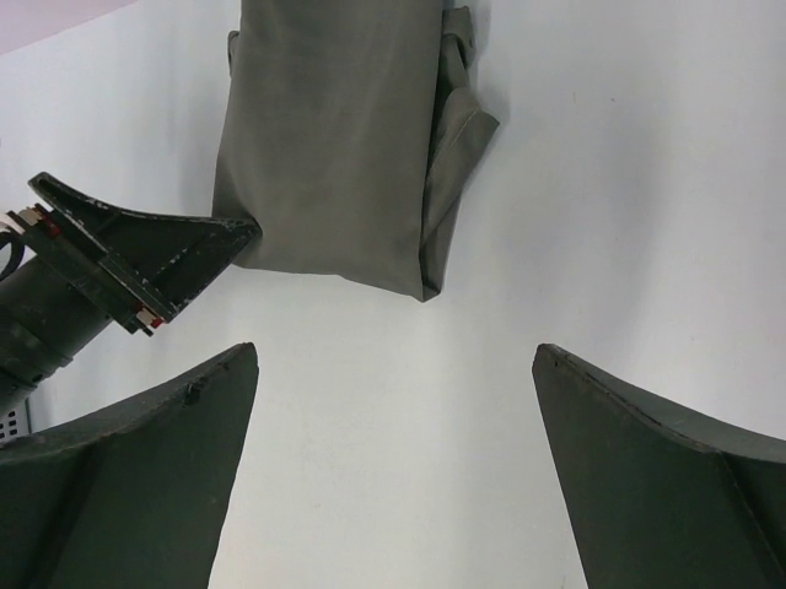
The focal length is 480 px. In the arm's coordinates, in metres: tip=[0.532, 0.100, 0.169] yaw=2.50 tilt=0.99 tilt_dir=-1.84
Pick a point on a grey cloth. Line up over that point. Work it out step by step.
Grey cloth: pixel (359, 131)
Where the gripper would land: (523, 327)
Offset right in the picture ≈ -0.085 m
Offset up in the picture ≈ 0.115 m
Picture right, in the arm's axes = (cos(yaw), sin(yaw)) = (cos(2.50), sin(2.50)) = (-0.801, 0.598)
Picture up, in the arm's axes = (-sin(yaw), cos(yaw)) = (-0.598, -0.801)
Move = offset right × picture right + offset up × picture up = -0.085 × (-0.801, 0.598) + 0.115 × (-0.598, -0.801) = (-0.001, -0.143) m
Target = tip + move = (0.532, 0.100) + (-0.001, -0.143) = (0.531, -0.043) m
Distance to move = √((-0.001)² + (-0.143)²) = 0.143 m
Already lined up (within 0.02 m)? 0.143 ≥ 0.02, so no
